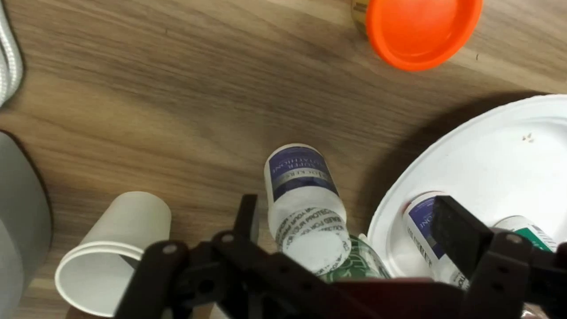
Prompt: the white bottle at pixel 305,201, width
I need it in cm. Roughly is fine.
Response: Looks like 4 centimetres.

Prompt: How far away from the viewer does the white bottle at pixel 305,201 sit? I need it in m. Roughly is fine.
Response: 0.18 metres.

